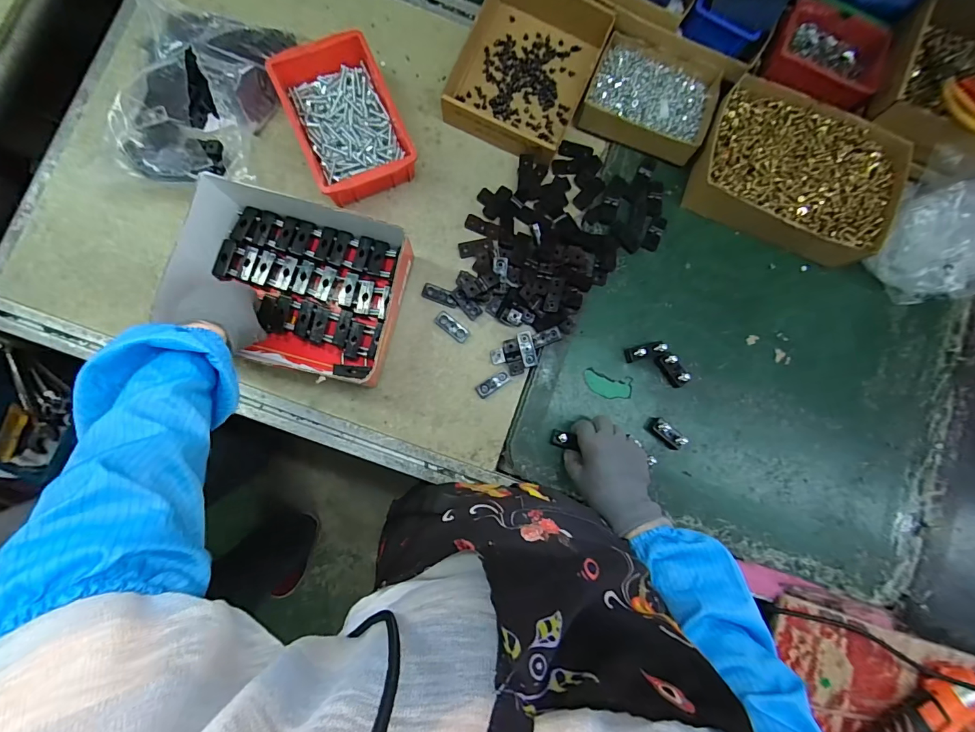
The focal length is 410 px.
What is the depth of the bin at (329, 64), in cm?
56.2
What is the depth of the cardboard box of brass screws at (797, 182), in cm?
57.6
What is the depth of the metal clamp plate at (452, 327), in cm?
57.4
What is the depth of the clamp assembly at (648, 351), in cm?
56.9
